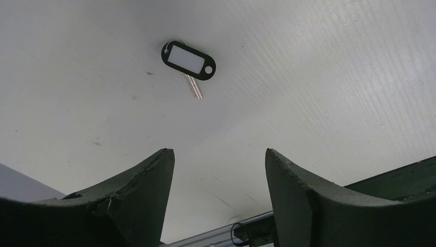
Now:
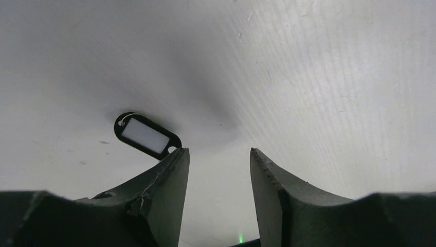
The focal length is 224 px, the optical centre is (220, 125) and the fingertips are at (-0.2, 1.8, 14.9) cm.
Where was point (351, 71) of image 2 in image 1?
out of view
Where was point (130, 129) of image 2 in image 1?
[173, 56]
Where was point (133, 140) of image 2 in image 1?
[176, 64]
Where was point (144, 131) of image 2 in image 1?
[184, 56]
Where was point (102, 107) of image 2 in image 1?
[151, 37]
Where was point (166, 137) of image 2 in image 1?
[202, 58]
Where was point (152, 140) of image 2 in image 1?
[191, 62]
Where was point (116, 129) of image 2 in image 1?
[163, 56]
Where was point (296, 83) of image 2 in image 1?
out of view
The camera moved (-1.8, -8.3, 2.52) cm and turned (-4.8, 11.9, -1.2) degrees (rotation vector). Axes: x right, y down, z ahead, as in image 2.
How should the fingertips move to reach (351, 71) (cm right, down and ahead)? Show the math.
Match in image 1: out of view, so can't triangulate
Depth by eye ~ 13.7 cm
Right of the camera = (x - centre x) * depth / focal length = (351 - 220) * 13.7 / 224 = 8.0 cm
Down from the camera = (y - centre y) * depth / focal length = (71 - 125) * 13.7 / 224 = -3.3 cm
Offset = (right, down, depth) - fingertips = (8.0, -3.3, 13.7) - (-0.2, 1.8, 14.9) = (8.2, -5.1, -1.2) cm
Between the fingers? no
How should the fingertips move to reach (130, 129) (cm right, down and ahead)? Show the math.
Match in image 1: (173, 56)
Lens distortion: small
Without the rotation = (173, 56) rotated by (4.8, -11.9, 1.2) degrees = (121, 27)
Shift in y = 27 - 129 = -102 px
Pixels from centre = 27 - 125 = -98 px
Depth = (focal length * move down - pixels from centre * move ahead) / shift = (224 * (-8.3) - (-98) * 2.52) / (-102) = (-1859.2 - (-246.96)) / (-102) = -1612.24 / (-102) = 15.8 cm
Right of the camera = (x - centre x) * depth / focal length = (130 - 220) * 15.8 / 224 = -6.3 cm
Down from the camera = (y - centre y) * depth / focal length = (129 - 125) * 15.8 / 224 = 0.3 cm
Offset = (right, down, depth) - fingertips = (-6.3, 0.3, 15.8) - (-0.2, 1.8, 14.9) = (-6.1, -1.5, 0.9) cm
Between the fingers? no
